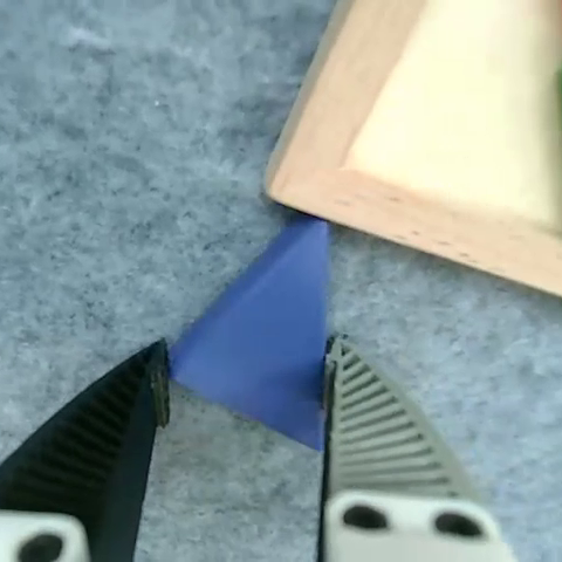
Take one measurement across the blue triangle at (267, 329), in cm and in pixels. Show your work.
Actual span: about 2.9 cm
Endpoints: (191, 326), (327, 333)
Span in the image = sqrt((327 - 191)^2 + (333 - 326)^2) = 136 px
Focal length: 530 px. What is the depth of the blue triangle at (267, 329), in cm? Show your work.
Distance from the camera = focal length * actual span / span in the image = 530 * 2.9 / 136 = 11.3 cm
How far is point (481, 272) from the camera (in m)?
0.109
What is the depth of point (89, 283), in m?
0.109
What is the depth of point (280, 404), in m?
0.121
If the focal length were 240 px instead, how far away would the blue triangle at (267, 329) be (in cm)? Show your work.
Distance from the camera = focal length * actual span / span in the image = 240 * 2.9 / 136 = 5.1 cm
